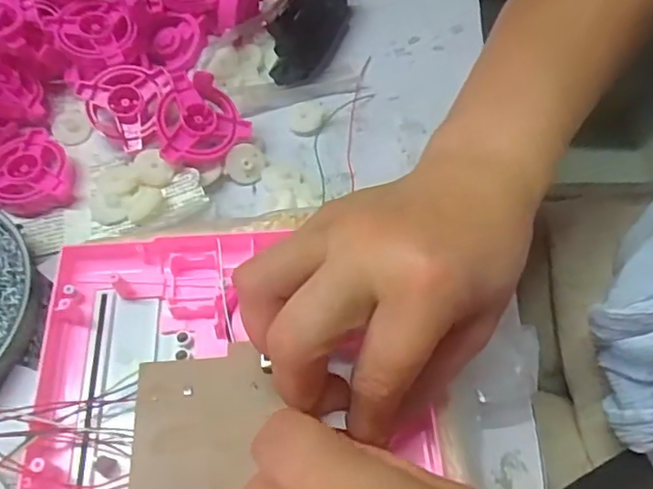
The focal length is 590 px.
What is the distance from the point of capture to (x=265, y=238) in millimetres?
281

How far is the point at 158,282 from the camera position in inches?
11.02

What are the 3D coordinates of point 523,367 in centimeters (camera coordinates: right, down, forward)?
(8.8, 5.4, 26.1)

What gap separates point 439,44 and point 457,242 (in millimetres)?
260

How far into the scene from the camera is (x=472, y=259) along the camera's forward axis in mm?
202

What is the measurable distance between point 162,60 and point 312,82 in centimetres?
10.2

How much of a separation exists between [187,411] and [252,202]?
0.14m

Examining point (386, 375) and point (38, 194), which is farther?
point (38, 194)

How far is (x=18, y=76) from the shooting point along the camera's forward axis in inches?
14.55

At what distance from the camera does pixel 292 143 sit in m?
0.37

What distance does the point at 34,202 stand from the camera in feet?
1.10

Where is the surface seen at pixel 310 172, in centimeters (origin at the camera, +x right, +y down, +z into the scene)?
(-1.0, -4.4, 35.9)

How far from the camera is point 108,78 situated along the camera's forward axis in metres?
0.35

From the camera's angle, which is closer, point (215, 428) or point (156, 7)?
point (215, 428)

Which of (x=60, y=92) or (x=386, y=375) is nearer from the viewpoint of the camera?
(x=386, y=375)

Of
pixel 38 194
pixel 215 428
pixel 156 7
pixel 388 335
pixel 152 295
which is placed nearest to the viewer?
pixel 388 335

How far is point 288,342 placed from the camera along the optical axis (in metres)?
0.19

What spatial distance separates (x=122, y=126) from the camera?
35.0 cm

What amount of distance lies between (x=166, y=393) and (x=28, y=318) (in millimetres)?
105

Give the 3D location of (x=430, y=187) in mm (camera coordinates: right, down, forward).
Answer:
(42, -23, 235)

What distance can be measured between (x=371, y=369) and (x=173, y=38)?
0.29m

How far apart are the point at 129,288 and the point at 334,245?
0.12 meters

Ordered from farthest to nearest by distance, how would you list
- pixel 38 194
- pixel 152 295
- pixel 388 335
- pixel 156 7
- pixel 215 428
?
pixel 156 7 > pixel 38 194 > pixel 152 295 > pixel 215 428 > pixel 388 335
